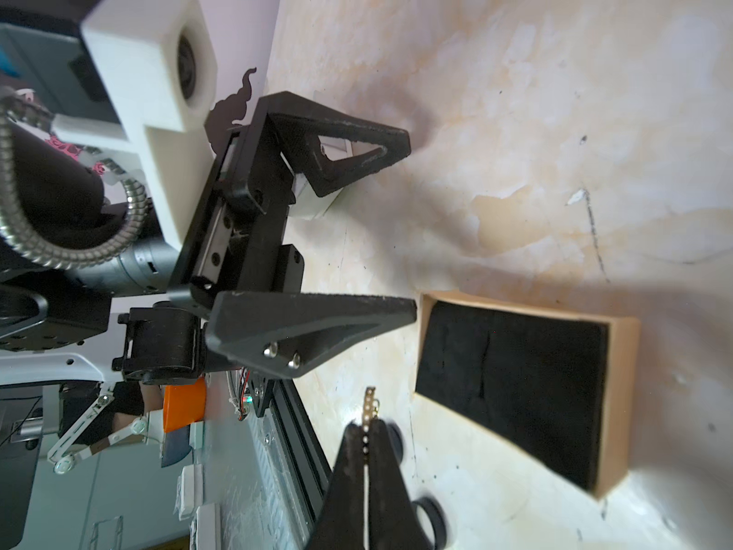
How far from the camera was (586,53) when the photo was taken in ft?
0.398

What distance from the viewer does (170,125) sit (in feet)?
0.325

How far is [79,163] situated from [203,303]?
0.096 m

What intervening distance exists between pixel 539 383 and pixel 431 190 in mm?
119

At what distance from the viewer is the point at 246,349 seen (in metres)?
0.123

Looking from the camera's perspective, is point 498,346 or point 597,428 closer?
point 597,428

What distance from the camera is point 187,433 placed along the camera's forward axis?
78.1 cm

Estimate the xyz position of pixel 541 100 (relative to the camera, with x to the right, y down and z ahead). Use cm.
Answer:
(7.8, -7.3, 13.5)

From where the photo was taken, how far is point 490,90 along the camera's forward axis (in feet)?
0.517

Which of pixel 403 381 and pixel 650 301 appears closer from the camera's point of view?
pixel 650 301

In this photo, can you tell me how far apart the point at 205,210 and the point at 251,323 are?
6.8 cm

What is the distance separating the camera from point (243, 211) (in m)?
0.162

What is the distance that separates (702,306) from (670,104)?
0.203ft

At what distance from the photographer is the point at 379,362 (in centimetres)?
21.8

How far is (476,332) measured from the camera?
0.416 ft

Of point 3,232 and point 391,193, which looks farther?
point 391,193

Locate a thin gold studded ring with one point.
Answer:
[369, 404]

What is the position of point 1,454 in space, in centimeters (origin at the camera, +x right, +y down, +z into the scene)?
(-81.7, 37.5, 70.1)
